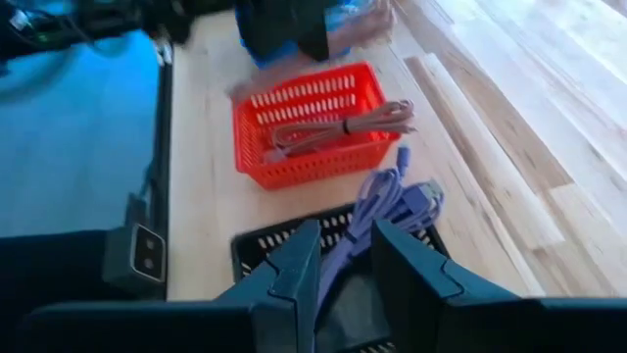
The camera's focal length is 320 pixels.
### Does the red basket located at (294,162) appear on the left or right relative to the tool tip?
left

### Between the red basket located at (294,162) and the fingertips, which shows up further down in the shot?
the fingertips

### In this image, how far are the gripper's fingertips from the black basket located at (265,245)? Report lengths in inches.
6.6 in

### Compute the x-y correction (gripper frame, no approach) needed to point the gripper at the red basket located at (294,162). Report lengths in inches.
left 1.3 in and down 1.3 in

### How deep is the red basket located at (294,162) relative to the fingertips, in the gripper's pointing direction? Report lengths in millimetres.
182 mm

